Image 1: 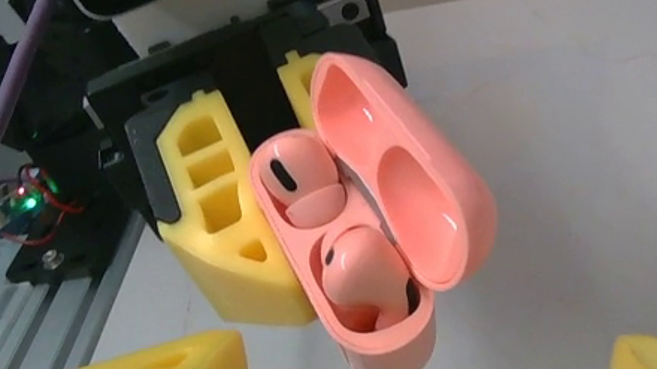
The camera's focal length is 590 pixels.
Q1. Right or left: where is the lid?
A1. right

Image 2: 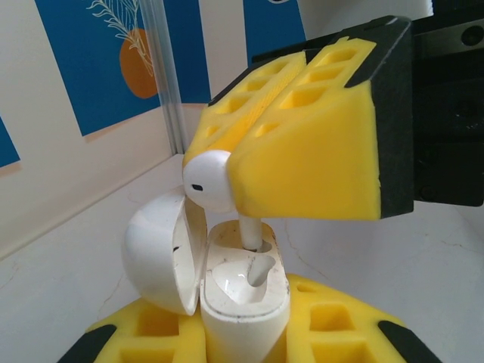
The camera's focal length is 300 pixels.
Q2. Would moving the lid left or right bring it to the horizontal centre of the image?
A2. right

